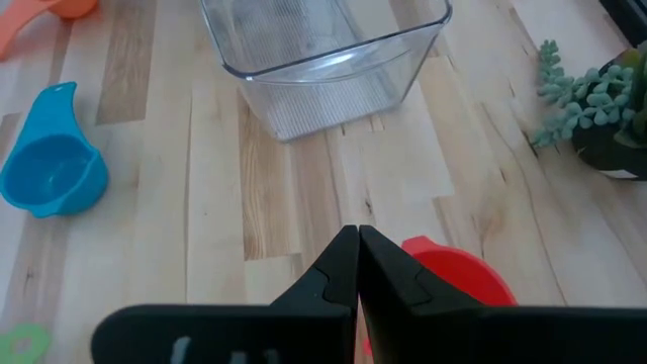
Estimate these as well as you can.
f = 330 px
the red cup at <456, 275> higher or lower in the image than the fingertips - lower
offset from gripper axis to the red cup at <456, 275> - right 0.07 m, down 0.07 m
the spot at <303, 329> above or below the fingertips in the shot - below
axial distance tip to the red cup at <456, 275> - 0.08 m
